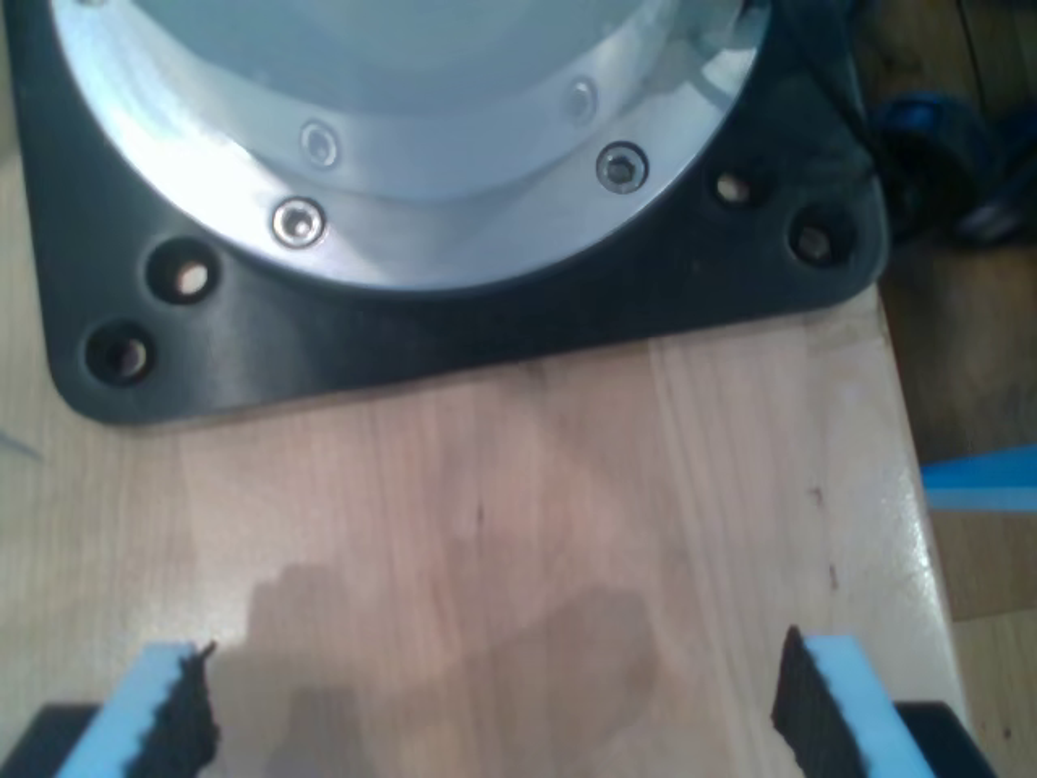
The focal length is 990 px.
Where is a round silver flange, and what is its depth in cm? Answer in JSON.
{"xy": [439, 180], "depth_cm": 12.3}
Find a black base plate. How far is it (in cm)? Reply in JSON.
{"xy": [488, 341], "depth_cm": 16.5}
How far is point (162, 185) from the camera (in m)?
0.160
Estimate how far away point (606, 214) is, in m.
0.158
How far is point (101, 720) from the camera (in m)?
0.109
